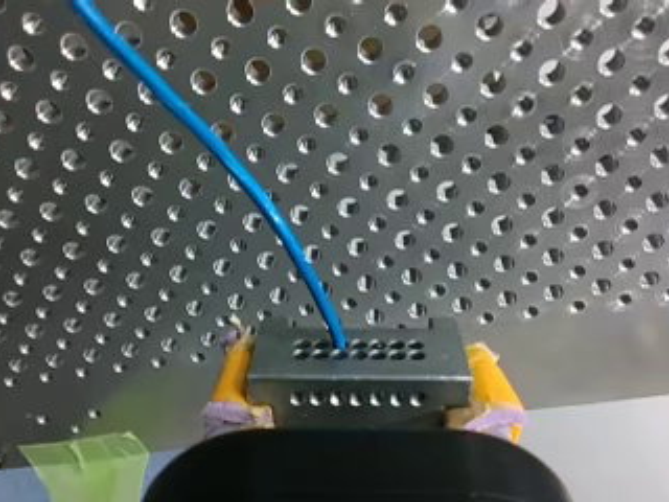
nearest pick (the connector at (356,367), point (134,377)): the connector at (356,367)
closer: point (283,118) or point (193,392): point (283,118)
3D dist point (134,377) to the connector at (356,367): 8.9 inches
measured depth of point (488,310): 11.1 inches
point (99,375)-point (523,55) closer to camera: point (523,55)
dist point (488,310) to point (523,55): 4.5 inches
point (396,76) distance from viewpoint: 8.8 inches
